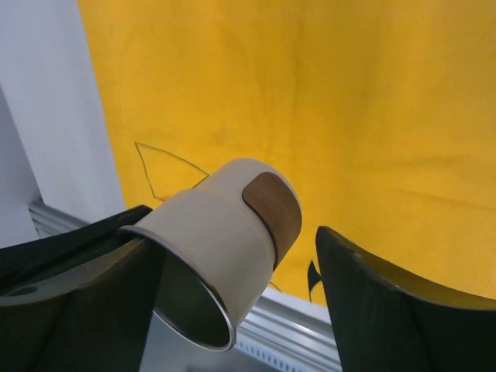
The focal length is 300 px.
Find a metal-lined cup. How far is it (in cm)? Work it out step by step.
Pixel: (226, 230)
Endpoints: (185, 190), (256, 301)
Apparent size = √((256 - 185)² + (301 - 190)²) = 132 px
True size ≈ 6.5 cm
Depth = focal length · true size / apparent size = 300 · 6.5 / 132 = 14.8 cm
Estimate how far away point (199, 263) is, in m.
0.124
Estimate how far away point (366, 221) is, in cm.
32.4
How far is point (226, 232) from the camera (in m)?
0.138
